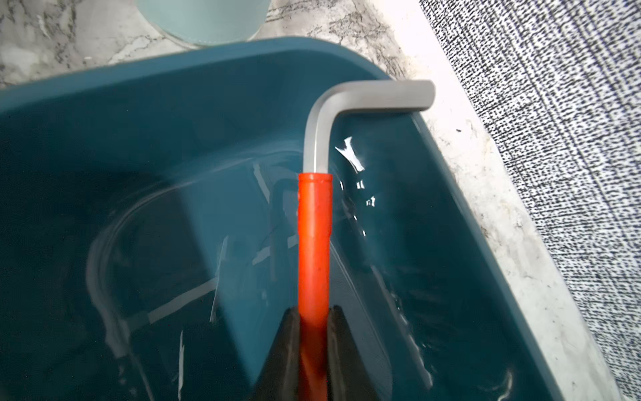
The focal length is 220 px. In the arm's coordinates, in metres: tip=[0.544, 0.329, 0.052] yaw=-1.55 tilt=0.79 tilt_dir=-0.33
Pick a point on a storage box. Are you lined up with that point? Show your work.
Storage box: pixel (173, 104)
Going straight down, the gripper lands at: (296, 309)
Gap right in the image ≈ -0.059 m
Gap up in the image ≈ 0.073 m
Image right, in the arm's axes = (cos(yaw), sin(yaw)) = (cos(-1.55), sin(-1.55)) = (0.021, -1.000)
Image up, in the arm's axes = (-sin(yaw), cos(yaw)) = (1.000, 0.021)
Move = gap right * image right + gap up * image up = -0.059 * (0.021, -1.000) + 0.073 * (1.000, 0.021) = (0.072, 0.061) m
Goal = tip + move = (0.544, 0.329) + (0.072, 0.061) = (0.616, 0.390) m
Length of the move = sqrt(0.072^2 + 0.061^2) = 0.094 m
Lined up (within 0.02 m)? 0.094 >= 0.02, so no
